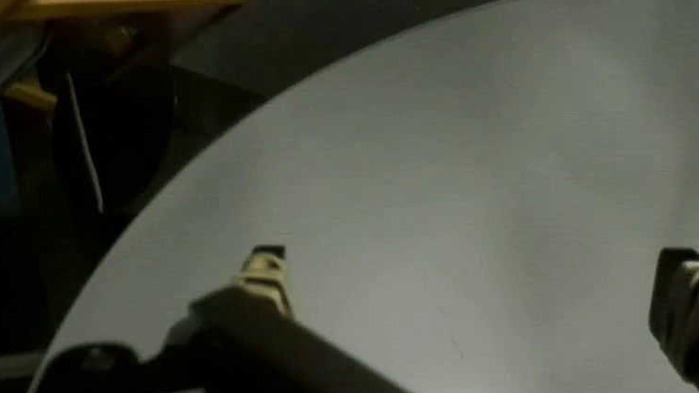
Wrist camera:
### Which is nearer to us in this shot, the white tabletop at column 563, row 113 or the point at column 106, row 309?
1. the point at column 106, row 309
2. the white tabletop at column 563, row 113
2. the white tabletop at column 563, row 113

